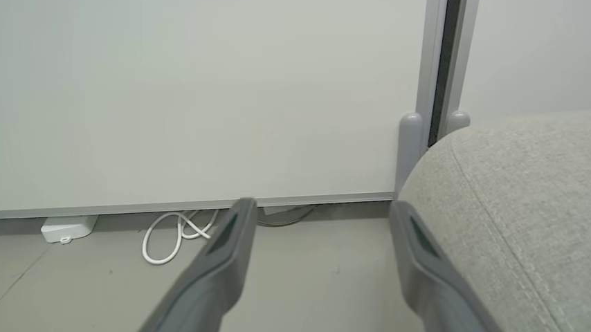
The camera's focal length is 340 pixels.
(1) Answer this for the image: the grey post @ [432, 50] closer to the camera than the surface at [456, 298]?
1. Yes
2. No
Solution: 2
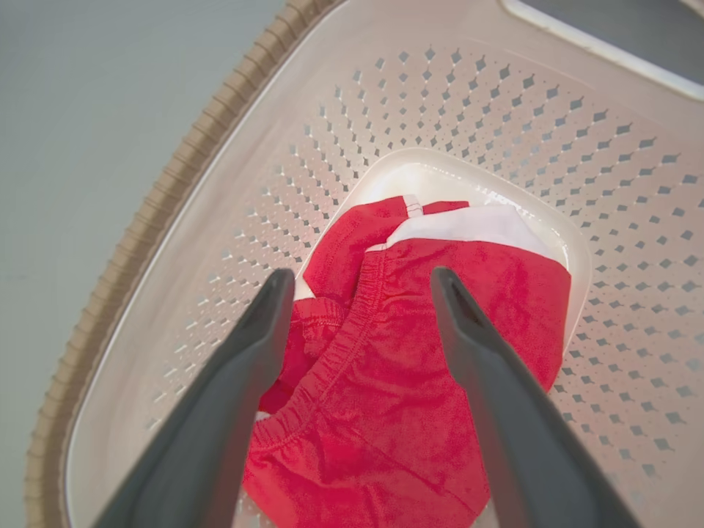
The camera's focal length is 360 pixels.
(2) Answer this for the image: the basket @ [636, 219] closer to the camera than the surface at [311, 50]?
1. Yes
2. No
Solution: 2
